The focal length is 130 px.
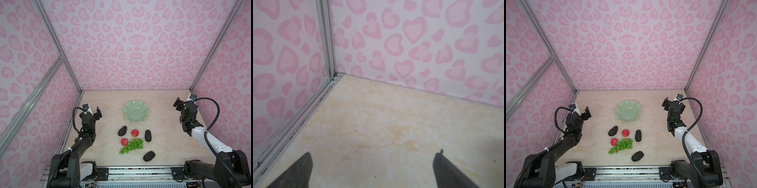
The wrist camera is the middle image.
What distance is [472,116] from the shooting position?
412mm

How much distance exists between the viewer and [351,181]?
0.248m

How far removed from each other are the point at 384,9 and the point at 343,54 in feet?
0.710

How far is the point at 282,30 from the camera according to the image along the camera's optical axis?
298mm

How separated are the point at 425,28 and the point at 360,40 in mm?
221

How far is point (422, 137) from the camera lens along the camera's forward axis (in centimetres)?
33.7

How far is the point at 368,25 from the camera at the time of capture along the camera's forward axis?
0.424 m

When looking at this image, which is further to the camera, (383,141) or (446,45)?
(446,45)

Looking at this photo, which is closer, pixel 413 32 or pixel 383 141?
pixel 383 141

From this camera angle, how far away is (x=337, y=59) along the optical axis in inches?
20.54

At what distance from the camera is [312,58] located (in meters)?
0.425

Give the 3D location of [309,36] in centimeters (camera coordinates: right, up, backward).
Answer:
(-22.1, 17.3, -38.9)

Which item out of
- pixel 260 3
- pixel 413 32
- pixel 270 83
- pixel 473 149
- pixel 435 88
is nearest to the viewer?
pixel 260 3

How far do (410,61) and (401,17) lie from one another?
5.70 inches

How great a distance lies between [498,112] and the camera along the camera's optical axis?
17.24 inches

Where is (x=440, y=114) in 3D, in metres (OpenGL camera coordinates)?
(0.188, -0.057, -0.404)

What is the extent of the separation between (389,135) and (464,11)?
378 mm

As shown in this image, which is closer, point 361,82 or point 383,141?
point 383,141

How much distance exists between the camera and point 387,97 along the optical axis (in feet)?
1.431

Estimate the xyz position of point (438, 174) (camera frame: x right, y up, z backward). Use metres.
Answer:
(0.040, -0.051, -0.092)

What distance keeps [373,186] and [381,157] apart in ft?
0.176

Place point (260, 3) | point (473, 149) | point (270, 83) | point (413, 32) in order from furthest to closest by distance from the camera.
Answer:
point (413, 32)
point (473, 149)
point (270, 83)
point (260, 3)

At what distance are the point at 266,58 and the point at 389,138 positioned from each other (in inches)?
13.24
